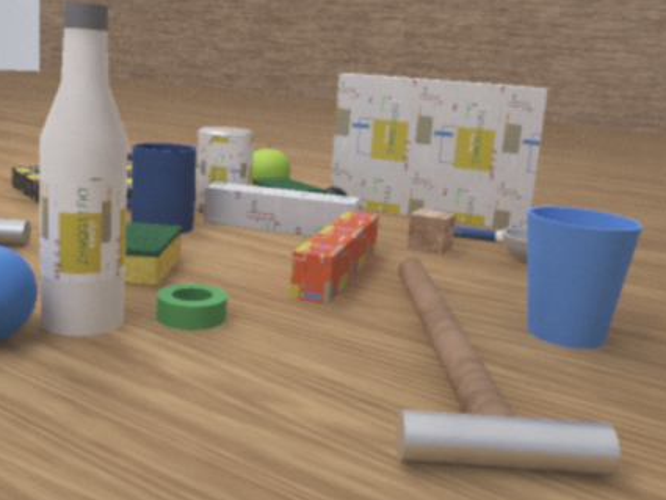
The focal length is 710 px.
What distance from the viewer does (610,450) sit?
375 millimetres

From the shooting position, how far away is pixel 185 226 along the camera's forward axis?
31.83 inches

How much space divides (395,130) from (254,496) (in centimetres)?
72.6

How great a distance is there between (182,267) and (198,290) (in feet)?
0.40

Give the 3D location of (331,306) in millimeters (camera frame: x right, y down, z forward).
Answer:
(-2, 48, 609)

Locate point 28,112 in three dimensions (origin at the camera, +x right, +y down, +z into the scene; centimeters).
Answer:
(-93.4, -42.3, 209.8)

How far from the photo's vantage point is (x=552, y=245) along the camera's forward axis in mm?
546

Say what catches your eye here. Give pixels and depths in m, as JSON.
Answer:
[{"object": "mug", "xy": [163, 184], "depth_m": 0.779}, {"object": "box", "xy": [333, 257], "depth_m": 0.603}]

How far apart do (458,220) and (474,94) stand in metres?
0.17

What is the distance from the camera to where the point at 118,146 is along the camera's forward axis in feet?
1.59

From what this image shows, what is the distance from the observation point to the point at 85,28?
46.0 centimetres

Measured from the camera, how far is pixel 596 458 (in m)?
0.37

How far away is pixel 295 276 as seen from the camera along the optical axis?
2.015 ft

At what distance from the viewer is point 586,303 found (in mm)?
550

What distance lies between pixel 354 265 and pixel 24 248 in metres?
0.33
